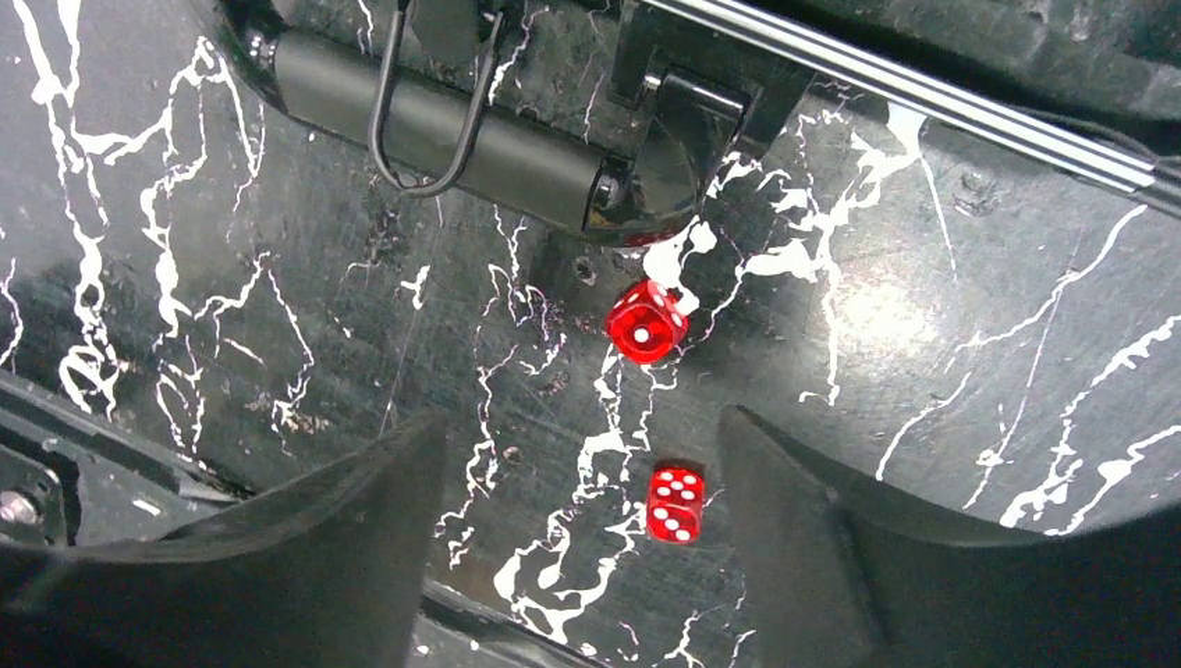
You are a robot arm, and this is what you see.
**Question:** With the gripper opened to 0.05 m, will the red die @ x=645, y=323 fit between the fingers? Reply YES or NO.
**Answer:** YES.

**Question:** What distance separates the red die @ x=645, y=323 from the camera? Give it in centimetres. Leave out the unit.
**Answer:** 16.7

